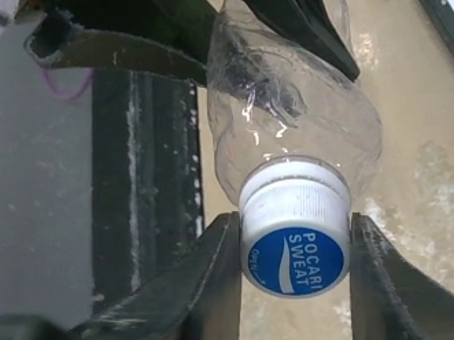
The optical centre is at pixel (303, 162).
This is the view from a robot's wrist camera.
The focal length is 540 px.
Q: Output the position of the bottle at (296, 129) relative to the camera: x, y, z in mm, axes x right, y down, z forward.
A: (-2, -10, 163)
